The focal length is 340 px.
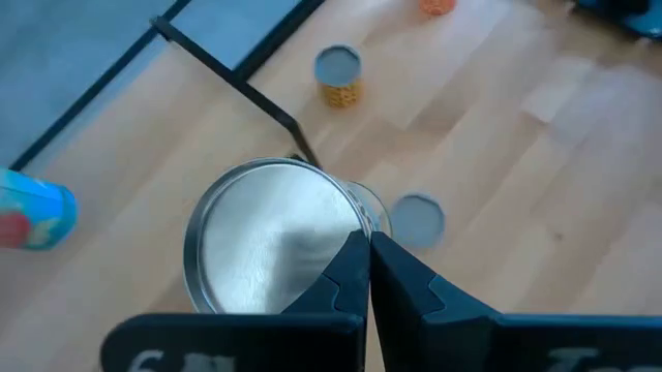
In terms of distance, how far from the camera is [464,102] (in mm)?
466

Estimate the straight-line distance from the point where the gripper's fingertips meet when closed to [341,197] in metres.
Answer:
0.022

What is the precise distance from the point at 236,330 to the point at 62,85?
2.174 meters

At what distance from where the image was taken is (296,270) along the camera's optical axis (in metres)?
0.124

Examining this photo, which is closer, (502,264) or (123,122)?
(123,122)

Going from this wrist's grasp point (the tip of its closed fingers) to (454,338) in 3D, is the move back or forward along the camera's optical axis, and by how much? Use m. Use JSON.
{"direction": "back", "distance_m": 0.065}

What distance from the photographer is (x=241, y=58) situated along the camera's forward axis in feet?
1.674

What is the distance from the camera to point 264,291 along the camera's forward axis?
125 millimetres

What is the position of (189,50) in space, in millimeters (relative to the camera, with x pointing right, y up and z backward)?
(-144, 139, -332)

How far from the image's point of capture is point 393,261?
8.1 cm

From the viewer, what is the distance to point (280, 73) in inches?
20.26

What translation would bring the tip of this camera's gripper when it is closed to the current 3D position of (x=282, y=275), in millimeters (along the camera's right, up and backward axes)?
(-29, -13, -15)

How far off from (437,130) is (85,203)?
1.382 ft

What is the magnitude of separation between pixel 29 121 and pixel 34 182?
182.3cm

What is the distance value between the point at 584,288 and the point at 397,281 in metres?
0.432

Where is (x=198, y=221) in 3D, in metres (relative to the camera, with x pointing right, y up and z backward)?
(-0.054, -0.013, -0.132)

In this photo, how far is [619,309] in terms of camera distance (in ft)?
1.234

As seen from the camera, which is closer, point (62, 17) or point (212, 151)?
point (212, 151)

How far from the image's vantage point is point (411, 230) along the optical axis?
1.327 feet

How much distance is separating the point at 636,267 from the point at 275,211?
0.462 metres

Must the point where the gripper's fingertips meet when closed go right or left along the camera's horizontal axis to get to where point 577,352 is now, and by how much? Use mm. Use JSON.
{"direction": "right", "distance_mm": 16}

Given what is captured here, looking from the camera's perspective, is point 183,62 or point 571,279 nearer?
point 183,62

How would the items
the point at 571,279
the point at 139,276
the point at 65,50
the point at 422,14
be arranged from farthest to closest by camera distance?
the point at 65,50
the point at 422,14
the point at 571,279
the point at 139,276

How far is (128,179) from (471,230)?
1.286 ft

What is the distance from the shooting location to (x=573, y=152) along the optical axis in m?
0.429

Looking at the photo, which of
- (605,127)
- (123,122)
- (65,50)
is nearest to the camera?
(123,122)

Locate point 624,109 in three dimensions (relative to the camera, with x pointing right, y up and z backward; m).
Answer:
(0.383, 0.106, -0.436)
